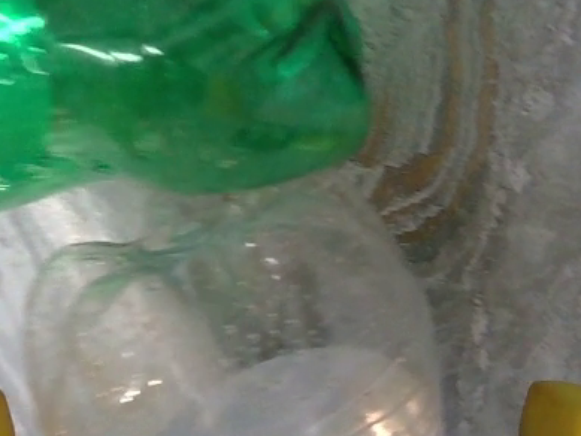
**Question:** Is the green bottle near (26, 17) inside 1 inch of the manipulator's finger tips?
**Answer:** no

